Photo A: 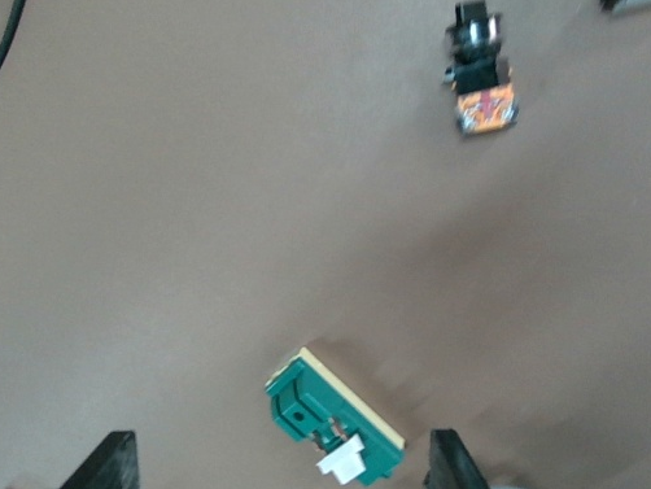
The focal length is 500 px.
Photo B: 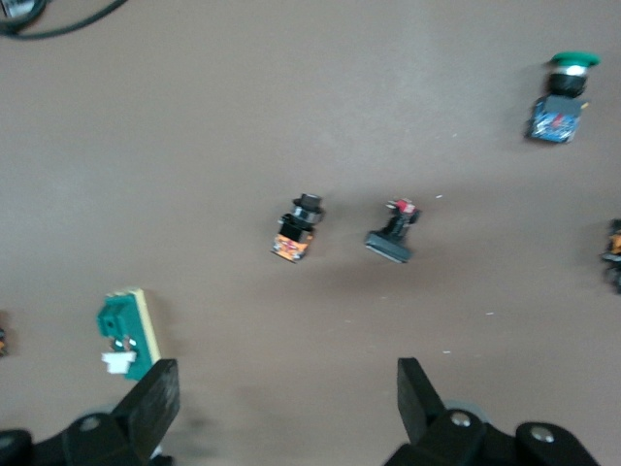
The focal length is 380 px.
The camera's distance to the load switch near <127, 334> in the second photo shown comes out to 47.8 centimetres.
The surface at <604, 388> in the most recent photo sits 41.3 centimetres from the camera.
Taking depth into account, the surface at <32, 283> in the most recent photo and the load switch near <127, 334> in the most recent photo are 19.6 centimetres apart.
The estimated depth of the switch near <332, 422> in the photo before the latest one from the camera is 38.4 centimetres.
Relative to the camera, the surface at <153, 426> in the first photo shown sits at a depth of 47.1 centimetres.
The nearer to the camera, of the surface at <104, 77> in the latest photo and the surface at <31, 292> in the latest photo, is the surface at <104, 77> in the latest photo.
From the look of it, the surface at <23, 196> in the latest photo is 52.0 centimetres from the camera.
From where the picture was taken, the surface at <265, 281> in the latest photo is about 47.1 centimetres away.
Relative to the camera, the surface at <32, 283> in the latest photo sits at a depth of 54.7 centimetres.
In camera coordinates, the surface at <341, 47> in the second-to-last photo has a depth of 34.8 centimetres.
